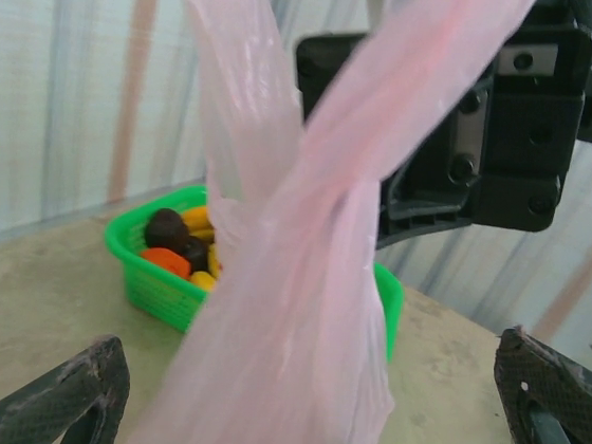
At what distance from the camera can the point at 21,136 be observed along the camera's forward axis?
0.563 meters

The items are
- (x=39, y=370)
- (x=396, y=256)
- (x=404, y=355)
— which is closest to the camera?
(x=39, y=370)

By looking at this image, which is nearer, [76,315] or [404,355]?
[76,315]

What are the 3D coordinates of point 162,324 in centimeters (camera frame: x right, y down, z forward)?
(-17.0, 12.9, 52.9)

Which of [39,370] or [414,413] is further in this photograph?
[414,413]

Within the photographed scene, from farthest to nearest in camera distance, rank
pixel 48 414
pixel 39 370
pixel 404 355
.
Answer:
1. pixel 404 355
2. pixel 39 370
3. pixel 48 414

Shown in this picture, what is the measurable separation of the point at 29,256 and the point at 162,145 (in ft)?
1.117

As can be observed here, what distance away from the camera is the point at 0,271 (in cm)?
51.7

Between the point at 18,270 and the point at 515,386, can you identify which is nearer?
the point at 515,386

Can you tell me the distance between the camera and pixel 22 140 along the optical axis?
1.859 ft

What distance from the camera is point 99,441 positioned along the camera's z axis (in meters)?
0.086

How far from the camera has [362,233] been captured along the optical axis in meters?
0.084

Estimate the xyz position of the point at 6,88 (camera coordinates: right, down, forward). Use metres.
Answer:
(-0.365, -0.169, 0.517)

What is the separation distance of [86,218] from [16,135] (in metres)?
0.181

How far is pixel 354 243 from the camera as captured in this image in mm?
84

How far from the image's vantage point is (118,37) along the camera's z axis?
2.028 ft

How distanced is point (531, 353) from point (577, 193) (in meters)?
0.770

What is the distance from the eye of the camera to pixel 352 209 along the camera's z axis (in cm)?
8.3

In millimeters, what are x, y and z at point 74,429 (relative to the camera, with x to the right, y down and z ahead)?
(-44, 42, 84)

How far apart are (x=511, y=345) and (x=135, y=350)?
46.9 cm

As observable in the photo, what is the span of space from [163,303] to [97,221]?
25.8 cm

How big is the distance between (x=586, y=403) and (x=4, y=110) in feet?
2.125

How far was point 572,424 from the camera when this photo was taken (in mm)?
72
